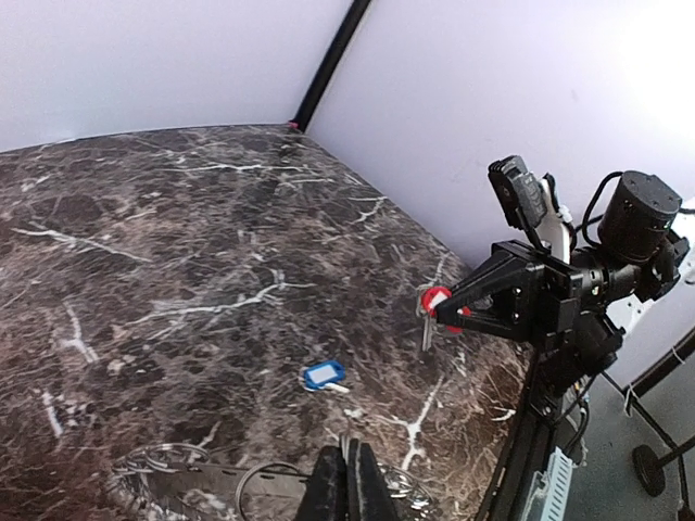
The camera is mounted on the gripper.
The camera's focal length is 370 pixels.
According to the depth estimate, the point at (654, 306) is 55.9 centimeters from the camera.
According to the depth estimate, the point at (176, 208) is 44.2 centimeters from the camera.
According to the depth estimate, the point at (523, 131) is 63.3 centimeters from the camera.
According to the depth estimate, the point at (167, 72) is 52.9 centimeters from the camera.
